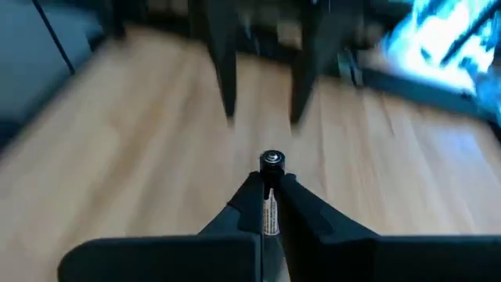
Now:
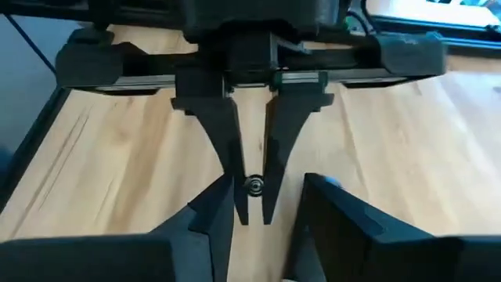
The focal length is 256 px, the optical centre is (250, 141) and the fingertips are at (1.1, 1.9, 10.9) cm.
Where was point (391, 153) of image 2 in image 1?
[357, 183]
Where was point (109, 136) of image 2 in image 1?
[107, 122]
